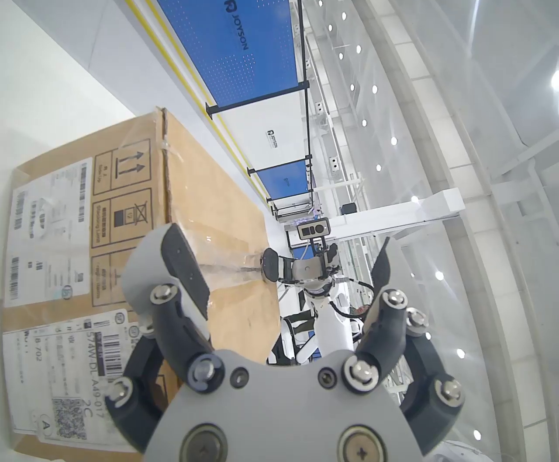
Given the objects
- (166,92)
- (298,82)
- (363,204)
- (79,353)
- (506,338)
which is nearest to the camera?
(79,353)

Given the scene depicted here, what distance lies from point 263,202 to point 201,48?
2.881 m

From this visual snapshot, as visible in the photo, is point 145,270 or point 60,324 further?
point 60,324

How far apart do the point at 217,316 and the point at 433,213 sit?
213.21 inches

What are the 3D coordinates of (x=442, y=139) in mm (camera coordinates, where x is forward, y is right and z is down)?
(4351, 3434, -1981)

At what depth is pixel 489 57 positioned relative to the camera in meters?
3.271

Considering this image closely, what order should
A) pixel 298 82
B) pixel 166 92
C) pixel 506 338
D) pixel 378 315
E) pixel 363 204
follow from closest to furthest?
pixel 378 315, pixel 166 92, pixel 298 82, pixel 506 338, pixel 363 204

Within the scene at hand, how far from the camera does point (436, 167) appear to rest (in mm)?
4711

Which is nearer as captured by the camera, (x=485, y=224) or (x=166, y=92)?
(x=166, y=92)

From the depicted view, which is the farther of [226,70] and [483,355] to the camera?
[483,355]

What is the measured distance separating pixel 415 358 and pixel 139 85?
6.064ft

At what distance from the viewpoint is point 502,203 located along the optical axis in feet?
12.680

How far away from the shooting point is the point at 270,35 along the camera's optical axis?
167.6 cm

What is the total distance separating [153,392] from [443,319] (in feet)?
21.759

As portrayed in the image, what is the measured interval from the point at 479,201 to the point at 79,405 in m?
5.843

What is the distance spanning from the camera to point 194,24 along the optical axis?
1524 millimetres

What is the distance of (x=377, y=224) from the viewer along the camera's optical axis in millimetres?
5102

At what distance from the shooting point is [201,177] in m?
0.189

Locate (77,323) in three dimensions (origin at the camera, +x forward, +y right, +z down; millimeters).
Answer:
(132, -140, 63)

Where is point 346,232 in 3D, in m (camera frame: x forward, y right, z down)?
(5.275, 1.597, 0.041)

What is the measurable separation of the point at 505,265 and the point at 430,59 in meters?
4.840

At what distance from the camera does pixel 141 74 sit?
1.318m

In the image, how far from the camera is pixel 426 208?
15.050 ft
